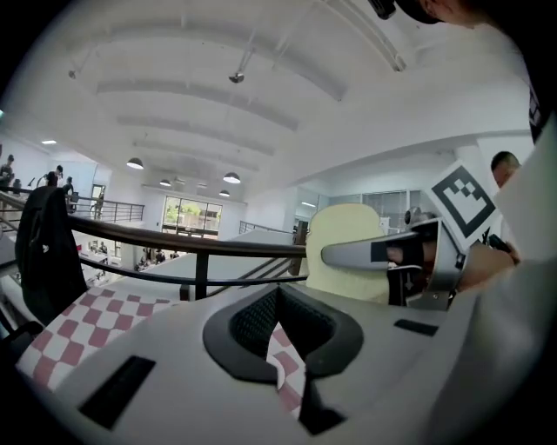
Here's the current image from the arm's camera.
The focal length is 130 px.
Q1. If I'm looking through this camera, how far away is the point at (x=311, y=206)? In cm, please. Digits only.
A1. 412

Q2. If I'm looking through this camera, how far away is the point at (x=282, y=122)? In cm, please. Digits only.
A2. 279

Q3. If I'm looking through this camera, how far away is the point at (x=182, y=216)? In cm, please. Digits only.
A3. 582

Q4. If I'm looking through this camera, how far away is the point at (x=290, y=211)? In cm, please. Digits only.
A4. 352

Q5. If I'm looking through this camera, how far away is the point at (x=170, y=175)? In cm, please. Digits only.
A5. 518

Q6. If I'm looking through this camera, how far away is the point at (x=171, y=122)? In cm, please. Digits only.
A6. 269

